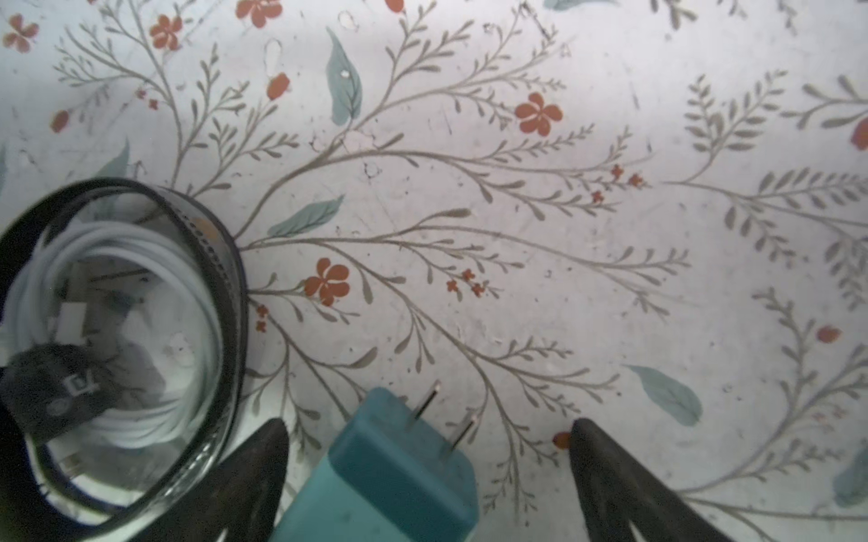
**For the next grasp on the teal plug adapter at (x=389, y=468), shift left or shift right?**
left

